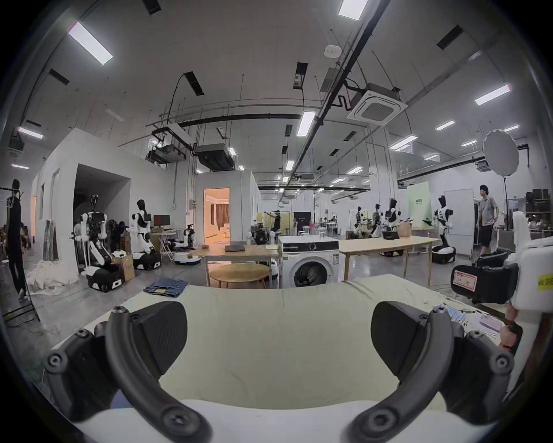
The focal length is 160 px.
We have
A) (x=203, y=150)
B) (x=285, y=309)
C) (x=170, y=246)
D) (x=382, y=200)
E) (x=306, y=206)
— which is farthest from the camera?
(x=306, y=206)

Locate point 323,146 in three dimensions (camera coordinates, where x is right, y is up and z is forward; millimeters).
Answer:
(2555, 4194, 8263)

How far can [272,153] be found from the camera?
877.4 cm

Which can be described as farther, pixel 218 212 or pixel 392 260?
pixel 218 212

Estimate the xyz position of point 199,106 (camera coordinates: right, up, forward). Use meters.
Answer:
(-2.692, 4.041, 4.391)

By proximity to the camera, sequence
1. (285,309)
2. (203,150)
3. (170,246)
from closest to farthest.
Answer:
1. (285,309)
2. (170,246)
3. (203,150)

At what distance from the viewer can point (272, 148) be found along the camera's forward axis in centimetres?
844.0

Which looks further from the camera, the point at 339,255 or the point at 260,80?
the point at 260,80

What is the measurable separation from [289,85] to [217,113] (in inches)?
109.37

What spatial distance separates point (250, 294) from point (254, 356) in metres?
0.571

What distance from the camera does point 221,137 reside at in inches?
270.85

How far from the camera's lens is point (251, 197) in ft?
21.713

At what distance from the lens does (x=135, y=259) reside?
2592mm

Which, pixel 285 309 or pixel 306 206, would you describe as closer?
pixel 285 309

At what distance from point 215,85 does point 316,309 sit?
5.887 metres

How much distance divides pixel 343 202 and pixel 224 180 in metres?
5.896

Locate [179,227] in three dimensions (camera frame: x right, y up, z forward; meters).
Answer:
(-3.601, -0.198, 5.421)

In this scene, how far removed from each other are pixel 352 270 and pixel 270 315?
297.7cm

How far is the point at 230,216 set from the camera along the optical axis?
20.851 ft

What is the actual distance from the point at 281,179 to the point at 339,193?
126.82 inches

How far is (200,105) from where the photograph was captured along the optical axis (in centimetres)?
431.1

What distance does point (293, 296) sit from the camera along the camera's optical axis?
39.08 inches

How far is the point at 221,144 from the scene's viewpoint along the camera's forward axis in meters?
4.819
